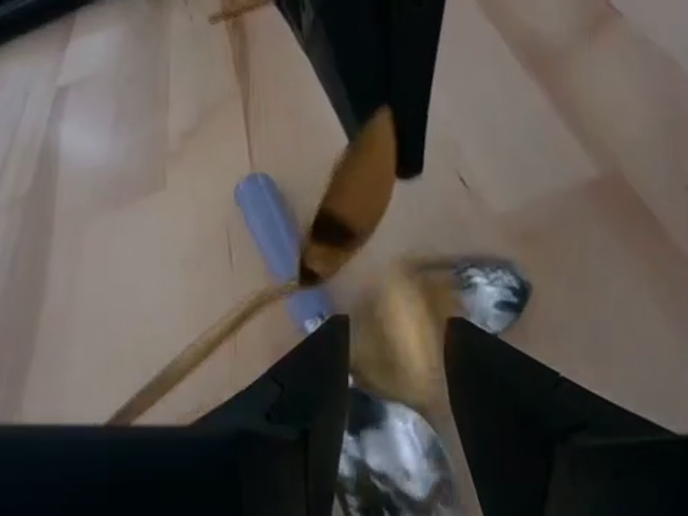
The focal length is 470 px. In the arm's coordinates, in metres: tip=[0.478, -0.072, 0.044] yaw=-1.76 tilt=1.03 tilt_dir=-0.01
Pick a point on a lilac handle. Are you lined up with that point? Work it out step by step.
Lilac handle: pixel (270, 230)
Going straight down, the gripper lands at: (437, 406)
Gap right in the image ≈ -0.057 m
Gap up in the image ≈ 0.073 m
Image right, in the arm's axes = (cos(yaw), sin(yaw)) = (cos(-1.76), sin(-1.76)) = (-0.188, -0.982)
Image up, in the arm's axes = (-sin(yaw), cos(yaw)) = (0.982, -0.188)
Move = gap right × image right + gap up × image up = -0.057 × (-0.188, -0.982) + 0.073 × (0.982, -0.188) = (0.082, 0.042) m
Goal = tip + move = (0.478, -0.072) + (0.082, 0.042) = (0.560, -0.030) m
Length of the move = √(0.082² + 0.042²) = 0.092 m
Lined up (within 0.02 m)? 0.092 ≥ 0.02, so no
